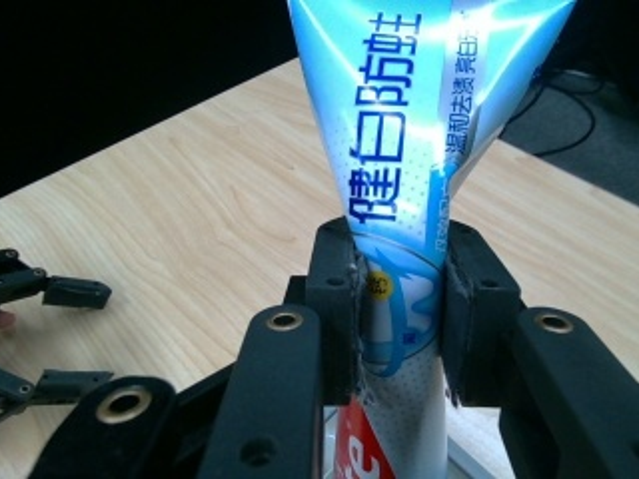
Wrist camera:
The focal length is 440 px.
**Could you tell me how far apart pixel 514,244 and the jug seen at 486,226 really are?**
not in the image

**Find the tube. Give the pixel, then the depth in inches.**
406,180, 3.3 inches

